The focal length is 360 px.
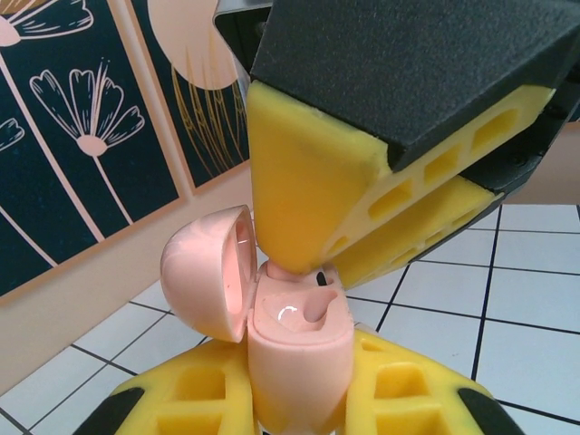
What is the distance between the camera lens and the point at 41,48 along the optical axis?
1.539ft

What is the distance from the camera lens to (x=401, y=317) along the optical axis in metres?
0.408

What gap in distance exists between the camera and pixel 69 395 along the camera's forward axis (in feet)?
1.362

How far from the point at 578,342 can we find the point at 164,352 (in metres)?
0.441

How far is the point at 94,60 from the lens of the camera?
1.730 feet

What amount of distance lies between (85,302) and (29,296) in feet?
0.245

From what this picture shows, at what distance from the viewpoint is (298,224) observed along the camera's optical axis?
0.075 metres

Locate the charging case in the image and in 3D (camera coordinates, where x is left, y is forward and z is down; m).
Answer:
[297,362], at (-0.002, 0.059, 0.024)

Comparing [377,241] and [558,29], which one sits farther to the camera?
[377,241]

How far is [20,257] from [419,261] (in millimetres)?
529

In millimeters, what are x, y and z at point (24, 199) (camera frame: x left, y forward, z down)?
(340, 456, -25)

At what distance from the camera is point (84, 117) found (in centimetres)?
51.7

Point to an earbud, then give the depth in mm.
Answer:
(285,273), 84 mm

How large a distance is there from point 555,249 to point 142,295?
60.4 cm

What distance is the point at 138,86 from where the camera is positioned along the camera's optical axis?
588 millimetres

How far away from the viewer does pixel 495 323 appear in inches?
14.48

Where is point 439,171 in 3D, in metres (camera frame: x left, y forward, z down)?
(-0.030, 0.072, -0.010)

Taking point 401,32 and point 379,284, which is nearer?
point 401,32

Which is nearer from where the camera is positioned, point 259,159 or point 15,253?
point 259,159
